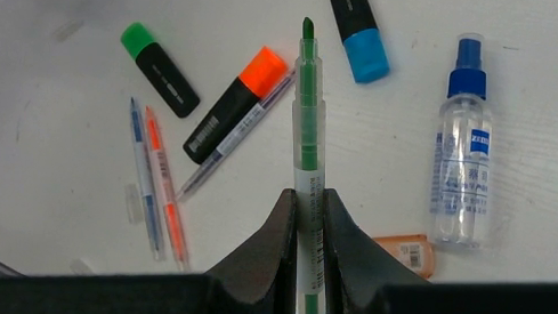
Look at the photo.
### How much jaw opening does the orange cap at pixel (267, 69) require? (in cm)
3.2 centimeters.

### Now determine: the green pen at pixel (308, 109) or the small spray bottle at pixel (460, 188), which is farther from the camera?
The small spray bottle.

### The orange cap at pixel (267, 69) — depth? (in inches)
13.2 inches.

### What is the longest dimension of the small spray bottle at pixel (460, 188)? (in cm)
12.9 centimeters.

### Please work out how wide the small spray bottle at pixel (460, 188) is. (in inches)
1.2 inches.

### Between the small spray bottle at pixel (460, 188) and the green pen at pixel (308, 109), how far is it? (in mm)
155 millimeters.

